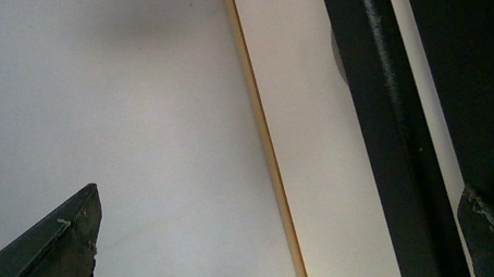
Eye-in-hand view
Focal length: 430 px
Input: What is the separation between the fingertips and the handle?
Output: The gap is 0.031 m.
